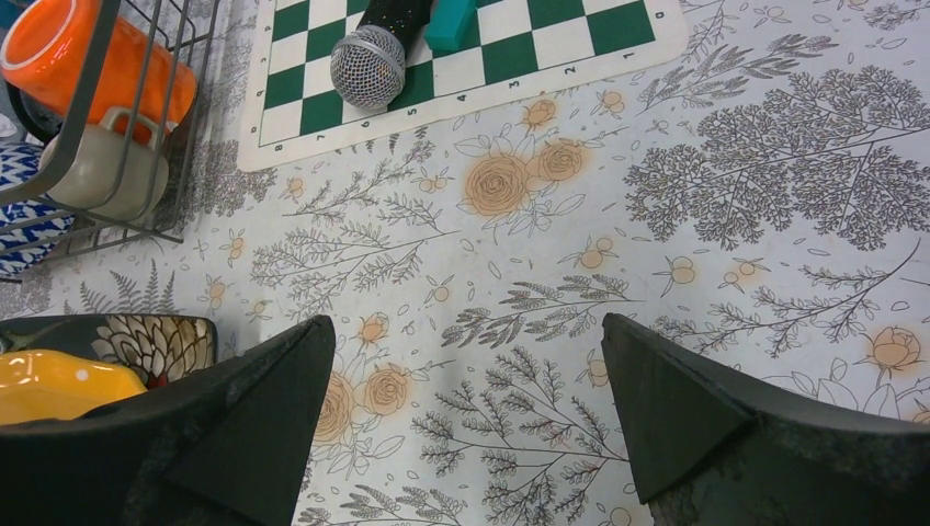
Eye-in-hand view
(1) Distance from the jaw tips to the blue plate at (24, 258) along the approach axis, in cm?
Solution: 15.5
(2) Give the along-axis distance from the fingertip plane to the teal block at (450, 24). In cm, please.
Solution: 26.8
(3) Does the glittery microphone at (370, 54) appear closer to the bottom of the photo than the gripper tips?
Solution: No
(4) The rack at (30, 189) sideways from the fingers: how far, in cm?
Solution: left 23.6
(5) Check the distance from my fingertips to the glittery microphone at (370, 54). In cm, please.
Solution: 23.1
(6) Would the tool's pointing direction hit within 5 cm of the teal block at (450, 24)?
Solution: Yes
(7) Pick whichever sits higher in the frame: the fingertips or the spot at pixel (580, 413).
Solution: The fingertips
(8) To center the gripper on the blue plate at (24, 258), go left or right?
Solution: left
